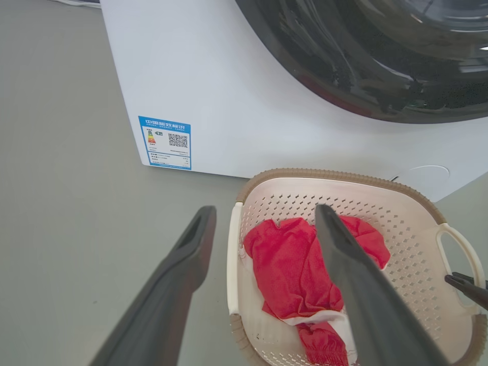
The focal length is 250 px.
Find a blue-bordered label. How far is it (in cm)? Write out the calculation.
Location: (165, 133)
Edges: (144, 140), (190, 146)
Apparent size = sqrt((190 - 144)^2 + (146 - 140)^2) = 46 px
Real size: about 7.1 cm
Distance = focal length * real size / apparent size = 250 * 7.1 / 46 = 38.6 cm
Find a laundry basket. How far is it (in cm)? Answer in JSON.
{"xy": [280, 196], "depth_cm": 36.4}
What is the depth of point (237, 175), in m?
0.436
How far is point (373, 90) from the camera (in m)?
0.257
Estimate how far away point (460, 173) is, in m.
0.397
